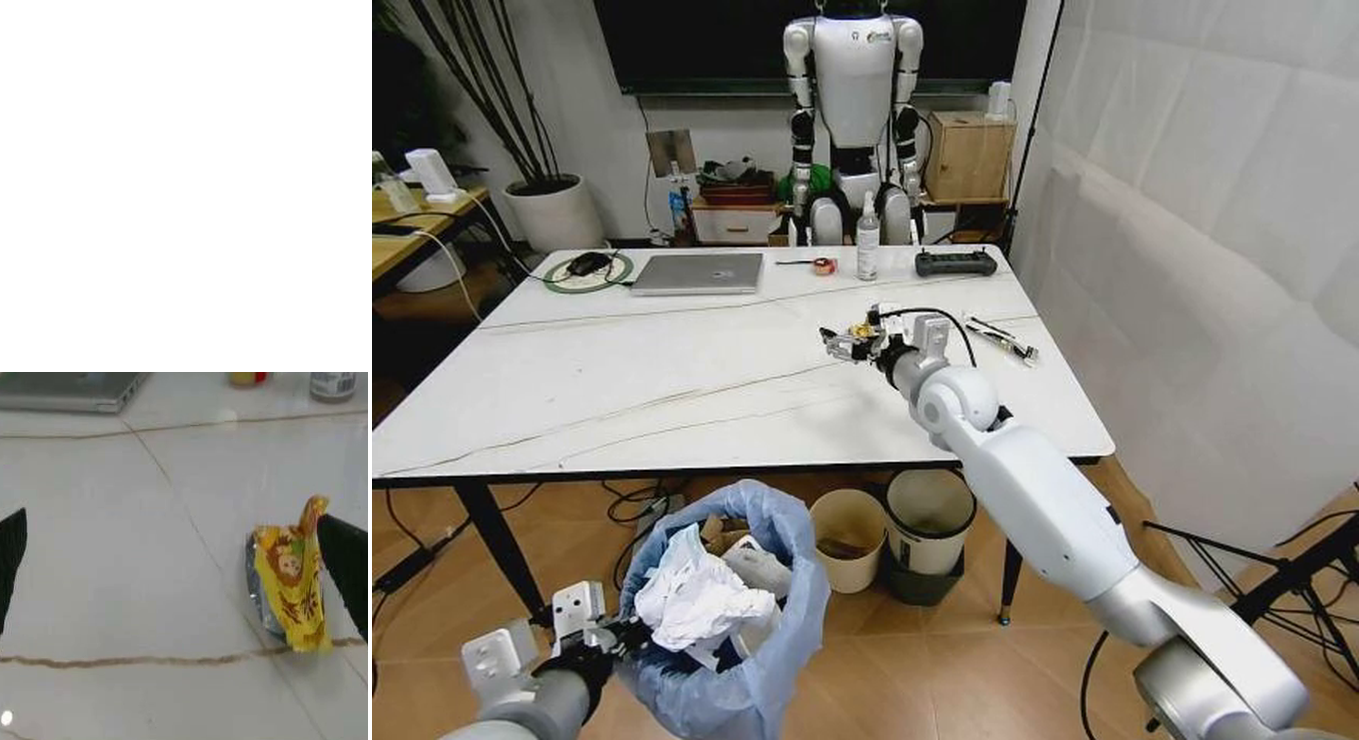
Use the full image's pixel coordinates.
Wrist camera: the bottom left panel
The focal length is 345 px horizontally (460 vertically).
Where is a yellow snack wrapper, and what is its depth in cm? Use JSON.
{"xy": [288, 580], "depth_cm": 26.1}
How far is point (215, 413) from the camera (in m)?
0.48
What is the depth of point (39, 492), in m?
0.44
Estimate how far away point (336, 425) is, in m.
0.41
